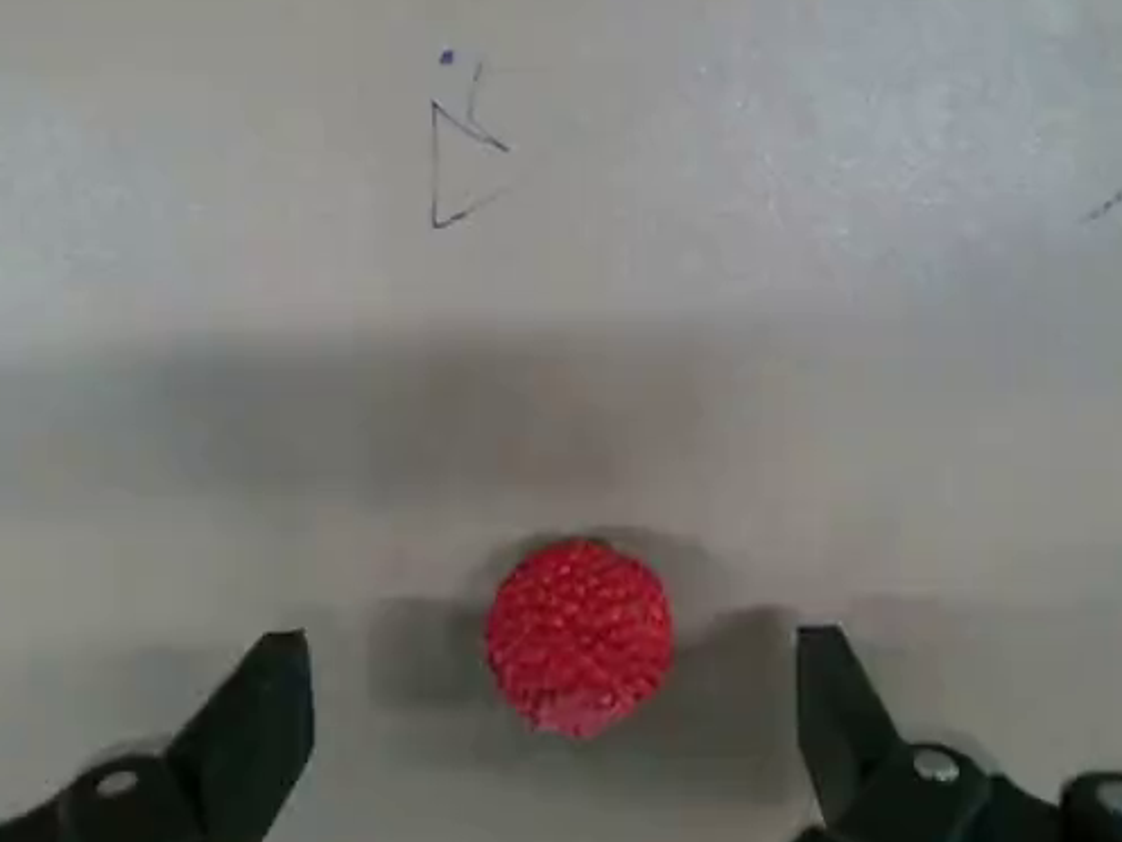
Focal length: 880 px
<question>How wide does the strawberry measure?
1: 1.4 centimeters
2: 0.7 centimeters
3: 3.2 centimeters
4: 0.3 centimeters</question>
<answer>3</answer>
<question>Estimate the camera's range to the strawberry.
1: 14.2 centimeters
2: 5.4 centimeters
3: 3.4 centimeters
4: 8.8 centimeters</question>
<answer>1</answer>
